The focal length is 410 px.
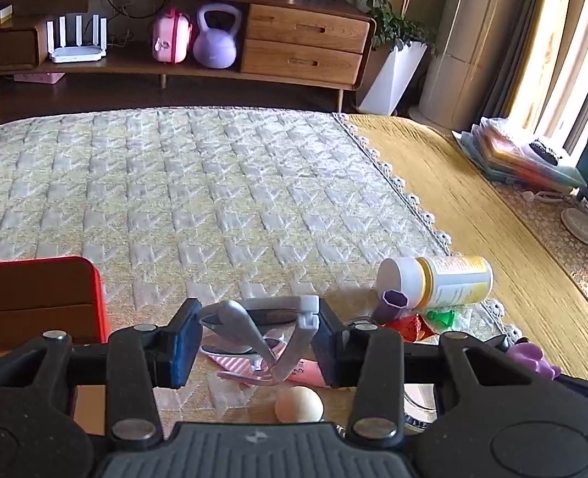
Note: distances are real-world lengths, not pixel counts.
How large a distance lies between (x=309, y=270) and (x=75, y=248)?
0.211 m

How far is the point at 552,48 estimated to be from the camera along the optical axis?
4.441 ft

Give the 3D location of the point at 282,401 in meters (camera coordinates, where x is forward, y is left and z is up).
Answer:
(0.261, 0.006, -0.109)

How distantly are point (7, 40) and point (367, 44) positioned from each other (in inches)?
58.41

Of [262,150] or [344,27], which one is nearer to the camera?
[262,150]

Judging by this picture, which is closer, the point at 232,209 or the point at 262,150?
the point at 232,209

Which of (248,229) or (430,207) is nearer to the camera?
(248,229)

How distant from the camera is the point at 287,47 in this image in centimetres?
151.1

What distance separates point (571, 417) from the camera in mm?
56

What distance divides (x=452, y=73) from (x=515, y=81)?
0.316 m

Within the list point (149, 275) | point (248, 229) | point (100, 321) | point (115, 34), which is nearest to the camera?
point (100, 321)

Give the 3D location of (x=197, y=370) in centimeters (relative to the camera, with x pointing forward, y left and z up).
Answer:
(27.4, 6.6, -9.3)

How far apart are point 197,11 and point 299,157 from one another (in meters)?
1.278

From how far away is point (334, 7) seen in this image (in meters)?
1.507

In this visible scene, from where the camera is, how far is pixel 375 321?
32.3 centimetres

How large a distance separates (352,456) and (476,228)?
0.479 m

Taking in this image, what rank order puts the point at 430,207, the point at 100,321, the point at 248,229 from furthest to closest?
the point at 430,207 → the point at 248,229 → the point at 100,321

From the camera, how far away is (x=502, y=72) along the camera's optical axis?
61.00 inches

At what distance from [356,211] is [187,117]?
26.8 centimetres

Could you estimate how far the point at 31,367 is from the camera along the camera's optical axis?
7.8 cm

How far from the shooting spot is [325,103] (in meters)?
1.728

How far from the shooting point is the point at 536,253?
0.473 m

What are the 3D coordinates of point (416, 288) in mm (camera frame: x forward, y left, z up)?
(329, -102, -41)
